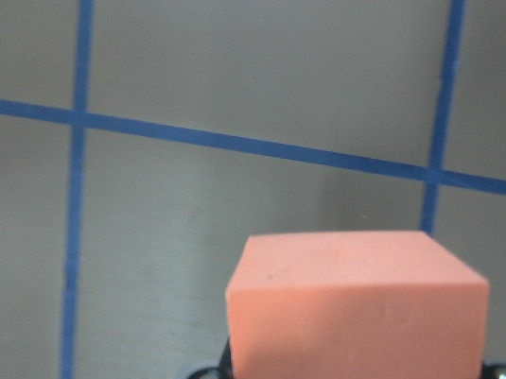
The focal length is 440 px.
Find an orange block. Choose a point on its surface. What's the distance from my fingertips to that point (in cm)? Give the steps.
Where the fingertips would meet: pixel (342, 332), depth ≈ 15.9 cm
Orange block: pixel (357, 326), depth ≈ 10.8 cm
Ahead = object depth - fingertip depth = 10.8 - 15.9 = -5.1 cm
Right of the fingertips ≈ 0.0 cm
Down from the fingertips ≈ -1.4 cm
Total distance = √(ahead² + right² + down²) = √((-5.1)² + 0.0² + (-1.4)²) = 5.3 cm
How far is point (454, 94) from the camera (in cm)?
28.1
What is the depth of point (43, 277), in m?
0.288
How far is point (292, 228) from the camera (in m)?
0.289
